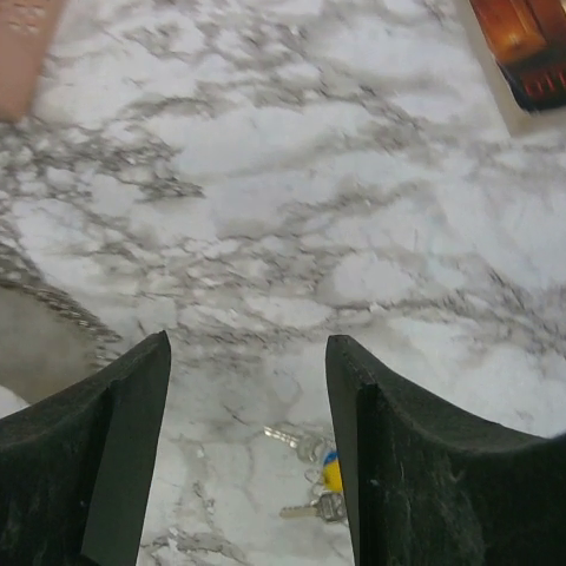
Cropping slivers off the image's lower edge, which object is lost sooner, the silver key seen at (328, 507) or the book seen at (555, 58)? -> the silver key
In standard pixel coordinates, does the silver key seen at (328, 507) have a larger x-coordinate than the book seen at (555, 58)? -> no
If the silver key seen at (328, 507) is tapped gently on its left side as the camera sees it, so it shifts a bit, are the book seen at (555, 58) and the silver key seen at (328, 507) closer together or further apart afterwards? -> closer together
